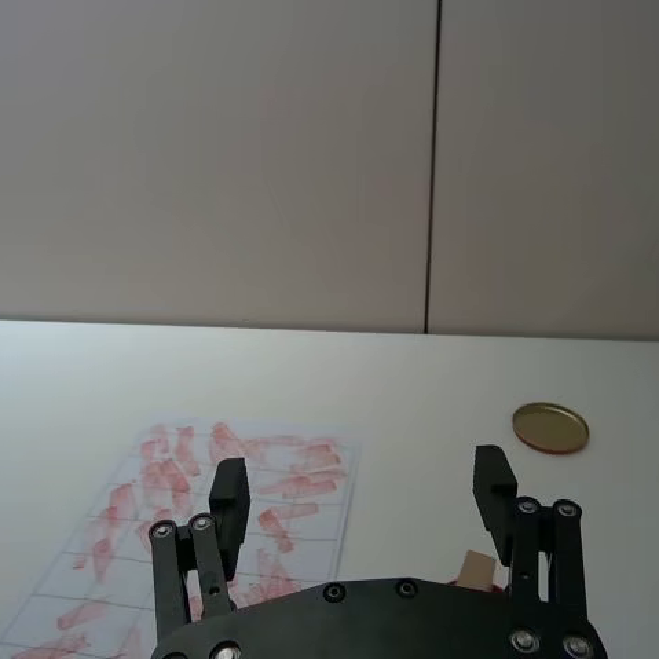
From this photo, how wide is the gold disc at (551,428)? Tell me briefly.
A gripper closing on the gold disc at (551,428) needs an opening of about 6.5 centimeters.
